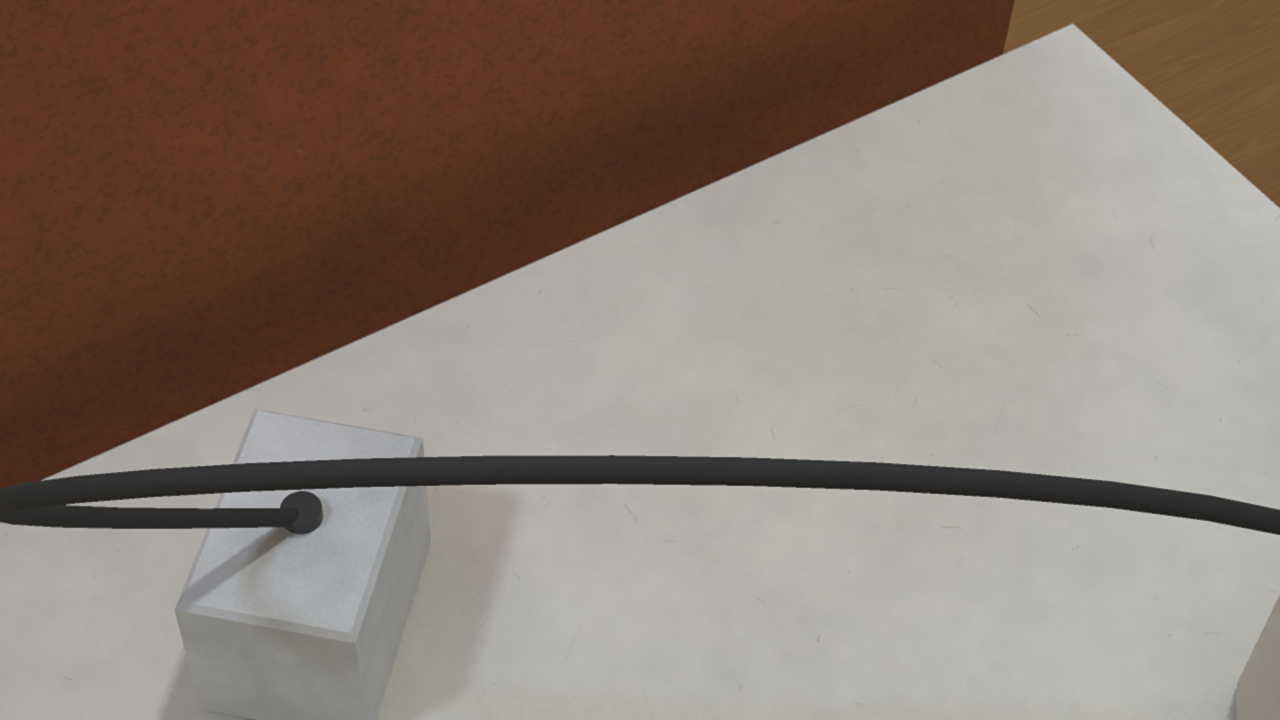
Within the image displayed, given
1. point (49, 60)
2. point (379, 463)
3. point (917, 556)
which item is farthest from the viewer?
point (917, 556)

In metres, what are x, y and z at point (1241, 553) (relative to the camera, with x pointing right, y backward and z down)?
(0.208, -0.728, 0.067)

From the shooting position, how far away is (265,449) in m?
0.666

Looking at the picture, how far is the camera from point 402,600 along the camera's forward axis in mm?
685

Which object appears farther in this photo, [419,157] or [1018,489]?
[419,157]

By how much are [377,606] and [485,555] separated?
77 mm

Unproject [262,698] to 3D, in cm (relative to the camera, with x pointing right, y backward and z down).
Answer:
(-11.8, -66.1, 10.6)

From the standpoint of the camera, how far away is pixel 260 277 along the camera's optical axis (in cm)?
79.6

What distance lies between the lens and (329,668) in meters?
0.639

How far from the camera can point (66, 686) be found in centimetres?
68.0

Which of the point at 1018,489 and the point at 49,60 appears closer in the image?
the point at 1018,489

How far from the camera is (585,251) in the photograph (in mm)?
809

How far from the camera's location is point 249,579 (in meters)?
0.635

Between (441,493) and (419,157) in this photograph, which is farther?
(419,157)

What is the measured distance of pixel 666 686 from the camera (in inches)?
27.06

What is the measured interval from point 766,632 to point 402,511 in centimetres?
13.1

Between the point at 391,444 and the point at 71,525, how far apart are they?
13.6 centimetres

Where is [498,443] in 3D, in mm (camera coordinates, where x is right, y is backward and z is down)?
(-50, -748, 30)

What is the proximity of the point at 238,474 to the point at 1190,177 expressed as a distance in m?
0.520

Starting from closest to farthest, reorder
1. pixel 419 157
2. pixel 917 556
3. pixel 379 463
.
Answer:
pixel 379 463
pixel 917 556
pixel 419 157

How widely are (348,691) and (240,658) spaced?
0.034 m

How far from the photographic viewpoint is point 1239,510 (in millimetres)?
479

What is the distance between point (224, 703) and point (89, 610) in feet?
0.212
